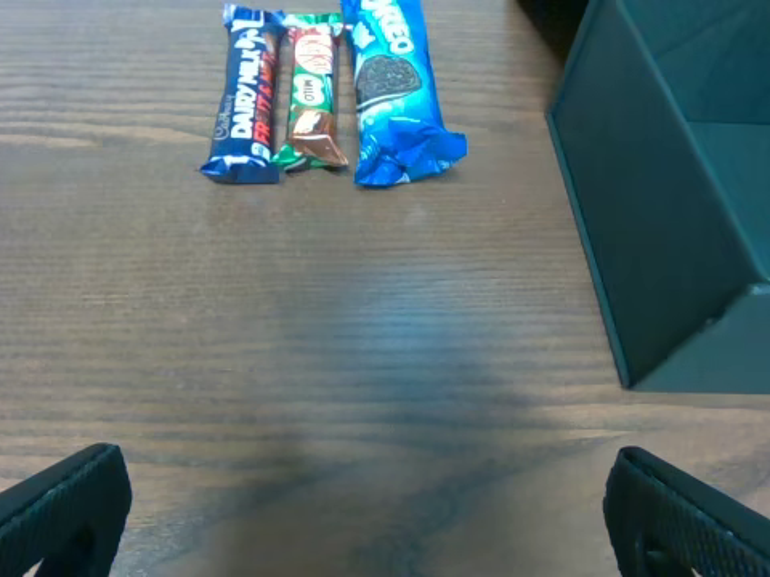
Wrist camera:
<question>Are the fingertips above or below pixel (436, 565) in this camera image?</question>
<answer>In the camera image, the fingertips are above pixel (436, 565).</answer>
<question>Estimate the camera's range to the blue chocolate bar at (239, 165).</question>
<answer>Looks like 261 millimetres.</answer>
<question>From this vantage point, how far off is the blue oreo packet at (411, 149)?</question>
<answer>Close to 256 millimetres.</answer>
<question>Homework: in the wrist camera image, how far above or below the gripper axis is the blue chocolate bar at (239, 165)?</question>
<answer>Estimate: 13 millimetres up.</answer>
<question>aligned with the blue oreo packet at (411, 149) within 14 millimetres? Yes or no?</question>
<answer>No.</answer>
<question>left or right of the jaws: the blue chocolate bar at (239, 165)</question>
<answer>I'm going with left.</answer>
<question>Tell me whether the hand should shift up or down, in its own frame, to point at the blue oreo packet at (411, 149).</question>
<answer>You'd move up.</answer>
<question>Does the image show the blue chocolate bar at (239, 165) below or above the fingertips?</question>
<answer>The blue chocolate bar at (239, 165) appears above the fingertips in the image.</answer>
